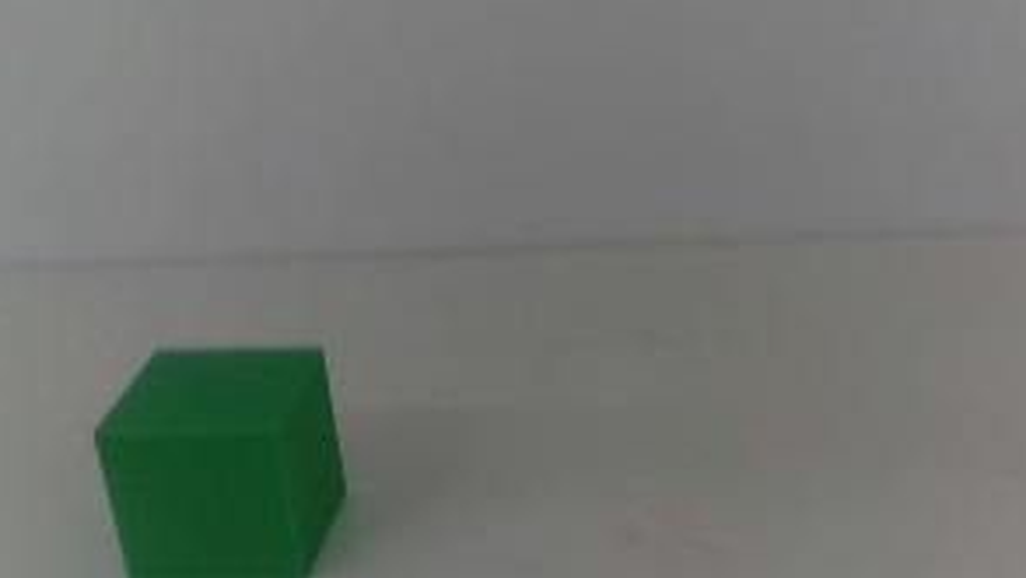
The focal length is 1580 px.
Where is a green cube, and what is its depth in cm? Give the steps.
Location: (222, 453)
Opposite edges: (103, 469), (342, 463)
Apparent span = sqrt((342 - 103)^2 + (469 - 463)^2) = 239 px
Actual span: about 7.0 cm
Distance from the camera = focal length * actual span / apparent span = 1580 * 7.0 / 239 = 46.3 cm
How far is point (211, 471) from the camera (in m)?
0.429
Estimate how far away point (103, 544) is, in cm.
46.6
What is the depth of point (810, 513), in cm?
46.2
